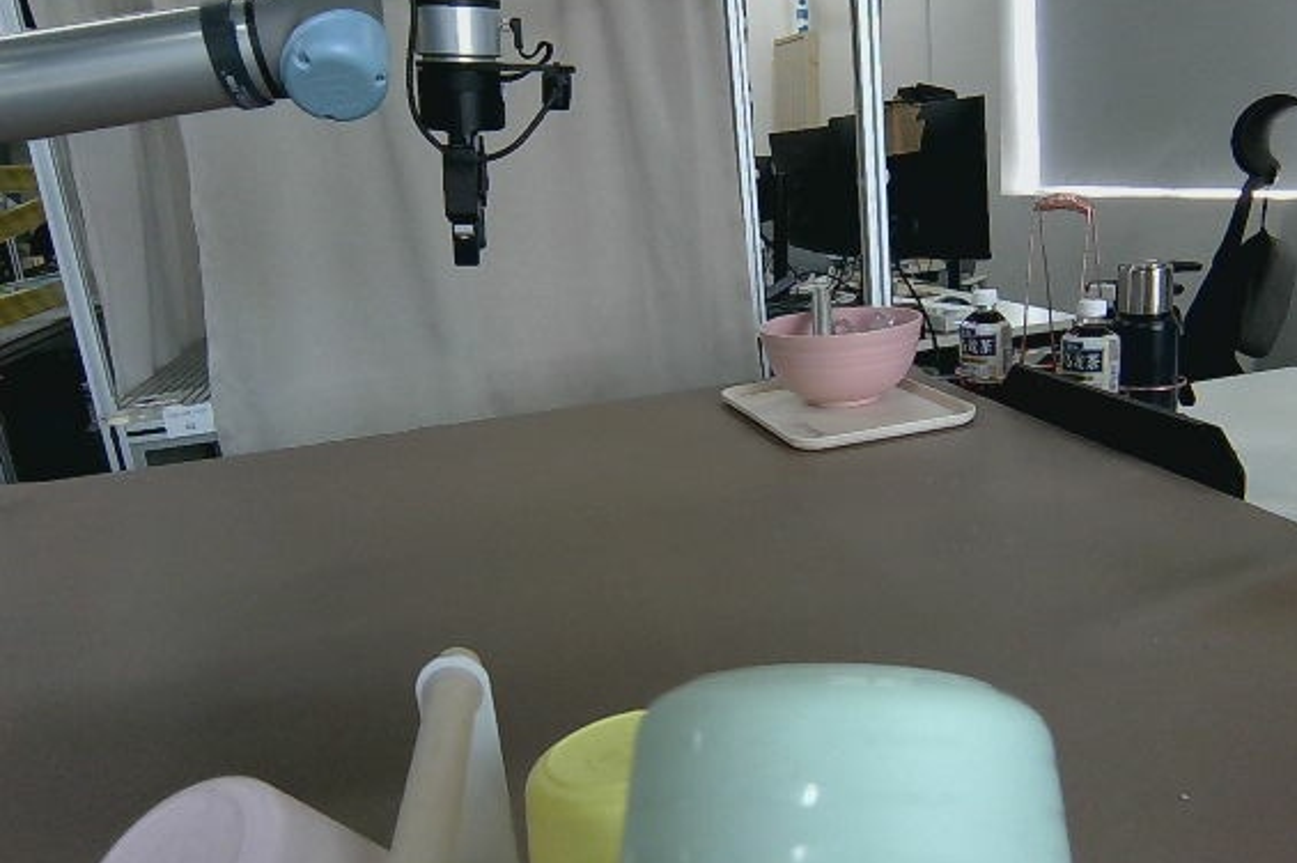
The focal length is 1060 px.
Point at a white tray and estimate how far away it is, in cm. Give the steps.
Location: (910, 407)
Endpoints: (744, 414), (974, 414)
Size in pixels = 974 - 744 = 230 px
True size ≈ 26.1 cm
Depth = focal length * true size / size in pixels = 1060 * 26.1 / 230 = 120.3 cm
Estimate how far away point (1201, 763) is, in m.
0.520
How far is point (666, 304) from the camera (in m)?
1.998
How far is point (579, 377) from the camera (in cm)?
199.0
